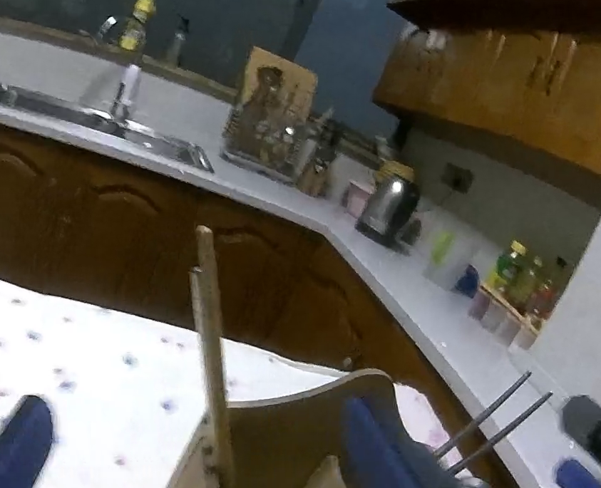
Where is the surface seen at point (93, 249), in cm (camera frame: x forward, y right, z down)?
(111.5, -56.8, 1.0)

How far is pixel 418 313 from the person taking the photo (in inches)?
35.59

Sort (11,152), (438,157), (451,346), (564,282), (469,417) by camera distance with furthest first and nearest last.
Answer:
(438,157), (564,282), (11,152), (451,346), (469,417)

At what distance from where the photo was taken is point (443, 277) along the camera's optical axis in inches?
50.36

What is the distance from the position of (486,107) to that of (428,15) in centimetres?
60.1

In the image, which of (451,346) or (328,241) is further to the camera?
(328,241)

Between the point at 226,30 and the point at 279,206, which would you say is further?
the point at 226,30

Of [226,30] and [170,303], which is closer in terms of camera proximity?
[170,303]

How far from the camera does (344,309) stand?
108.3 cm

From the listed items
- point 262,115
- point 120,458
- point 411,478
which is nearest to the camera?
point 411,478

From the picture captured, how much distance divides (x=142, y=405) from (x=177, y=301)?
934 millimetres

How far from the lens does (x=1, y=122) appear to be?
0.906 m

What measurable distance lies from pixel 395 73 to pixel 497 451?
5.183 feet

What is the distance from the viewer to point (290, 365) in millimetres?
523

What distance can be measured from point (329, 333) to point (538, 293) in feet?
2.060

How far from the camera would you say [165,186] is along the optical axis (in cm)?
112.5

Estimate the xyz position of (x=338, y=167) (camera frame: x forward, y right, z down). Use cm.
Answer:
(185.4, 16.7, -32.5)

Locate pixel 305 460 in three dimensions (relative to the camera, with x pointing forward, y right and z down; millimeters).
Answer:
(208, 7, 111)

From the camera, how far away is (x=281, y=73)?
1.489 metres

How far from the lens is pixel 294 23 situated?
176.0cm

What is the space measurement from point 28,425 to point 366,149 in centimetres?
194.3

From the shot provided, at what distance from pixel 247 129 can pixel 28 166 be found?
763 mm

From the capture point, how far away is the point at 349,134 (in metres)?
1.941
